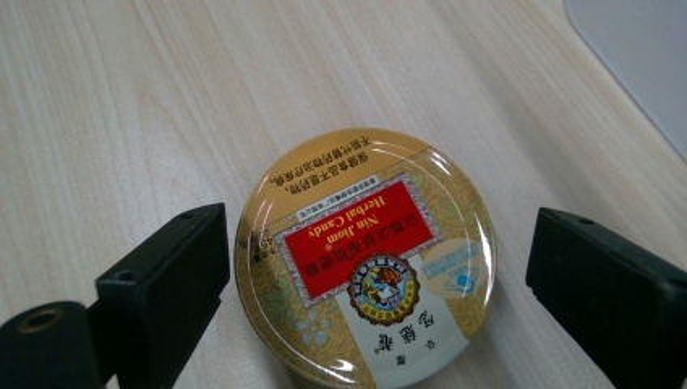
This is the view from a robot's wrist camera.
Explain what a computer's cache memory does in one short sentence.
It keeps frequently used data close to the processor so it can be reached quickly.
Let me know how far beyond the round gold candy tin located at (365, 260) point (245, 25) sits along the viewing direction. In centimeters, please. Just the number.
4.9
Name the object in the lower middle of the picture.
a round candy tin
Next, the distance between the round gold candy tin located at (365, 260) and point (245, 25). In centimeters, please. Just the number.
10.9
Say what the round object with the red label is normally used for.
holding herbal candies
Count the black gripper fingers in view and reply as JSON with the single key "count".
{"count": 2}
